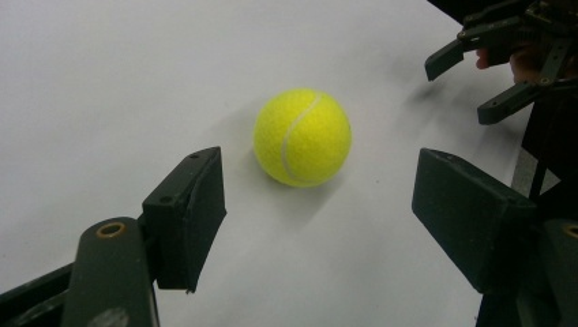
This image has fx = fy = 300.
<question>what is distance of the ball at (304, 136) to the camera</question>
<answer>about 6.8 inches</answer>
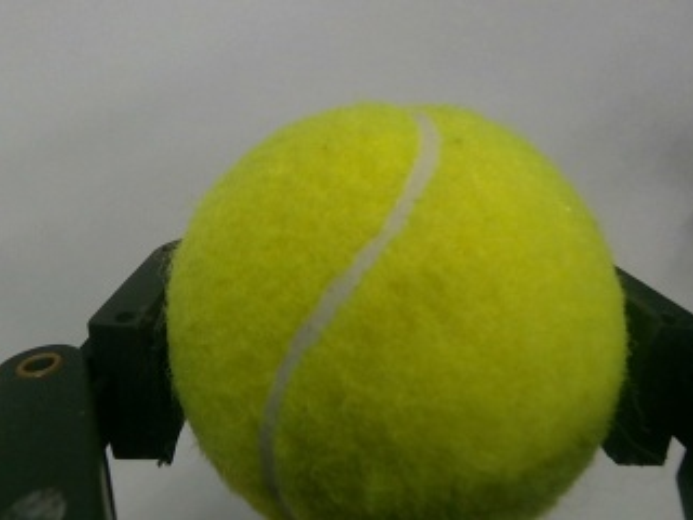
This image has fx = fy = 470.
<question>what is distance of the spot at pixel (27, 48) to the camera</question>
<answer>about 9.2 inches</answer>
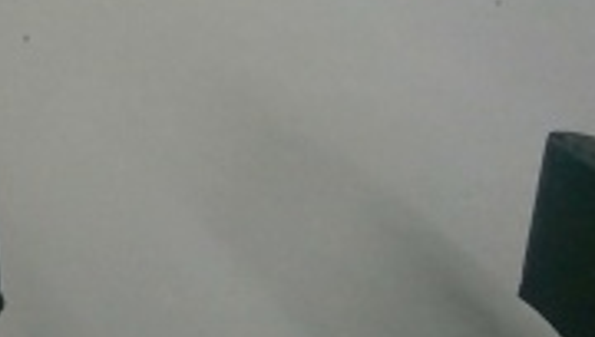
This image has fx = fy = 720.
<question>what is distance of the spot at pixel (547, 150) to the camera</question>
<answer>about 3.9 inches</answer>
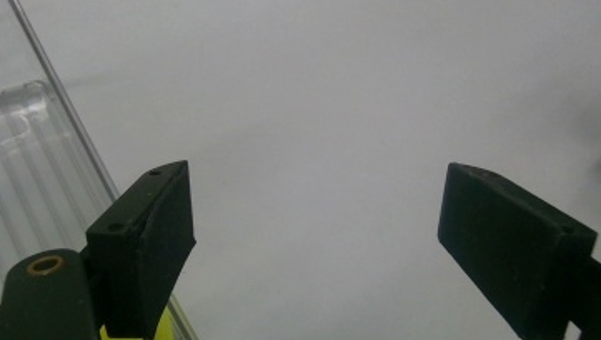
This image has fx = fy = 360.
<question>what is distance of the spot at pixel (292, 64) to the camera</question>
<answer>about 10.9 inches</answer>
